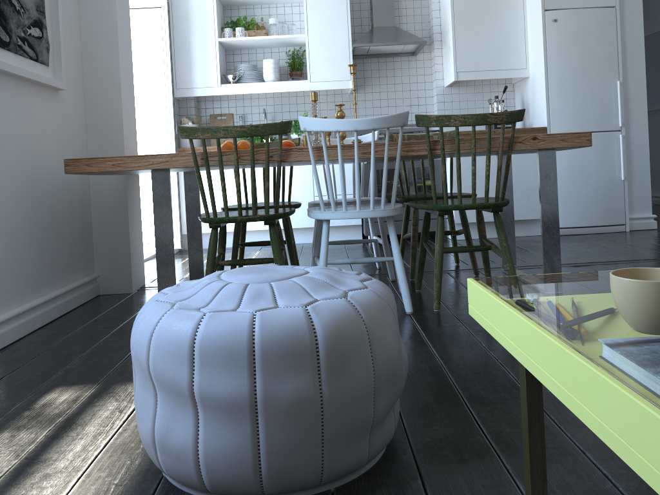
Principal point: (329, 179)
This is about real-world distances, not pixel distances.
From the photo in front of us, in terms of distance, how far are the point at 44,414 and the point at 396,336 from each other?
101 cm

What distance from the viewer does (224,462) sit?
1.01 meters

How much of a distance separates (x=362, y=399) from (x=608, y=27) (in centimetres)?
440

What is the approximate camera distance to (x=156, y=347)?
3.52 ft

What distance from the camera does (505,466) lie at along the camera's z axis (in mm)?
1140

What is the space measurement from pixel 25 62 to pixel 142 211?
1095 cm

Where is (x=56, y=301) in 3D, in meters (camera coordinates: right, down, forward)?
(-1.26, 0.56, 2.62)

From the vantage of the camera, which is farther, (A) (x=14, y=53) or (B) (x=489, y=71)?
(B) (x=489, y=71)

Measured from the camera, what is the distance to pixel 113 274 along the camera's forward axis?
122 inches

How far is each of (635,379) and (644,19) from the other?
4876 millimetres

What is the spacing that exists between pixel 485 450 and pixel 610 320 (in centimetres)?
659

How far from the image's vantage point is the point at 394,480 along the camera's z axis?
3.61 feet

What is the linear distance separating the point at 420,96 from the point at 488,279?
5.88ft

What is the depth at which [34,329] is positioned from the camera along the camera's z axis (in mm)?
2392

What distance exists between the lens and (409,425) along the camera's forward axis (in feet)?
4.38

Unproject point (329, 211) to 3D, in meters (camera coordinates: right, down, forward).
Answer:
(0.00, 0.13, 2.39)

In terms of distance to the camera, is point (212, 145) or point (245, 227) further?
point (212, 145)

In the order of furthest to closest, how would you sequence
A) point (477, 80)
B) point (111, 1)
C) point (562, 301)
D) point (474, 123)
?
point (562, 301), point (477, 80), point (111, 1), point (474, 123)

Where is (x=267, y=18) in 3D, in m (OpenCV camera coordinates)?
(-0.59, -1.52, 5.34)

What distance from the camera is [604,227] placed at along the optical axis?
4.55 meters

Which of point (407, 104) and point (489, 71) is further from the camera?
point (407, 104)

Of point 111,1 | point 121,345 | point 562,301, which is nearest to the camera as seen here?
point 121,345

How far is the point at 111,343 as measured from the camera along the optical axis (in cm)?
215
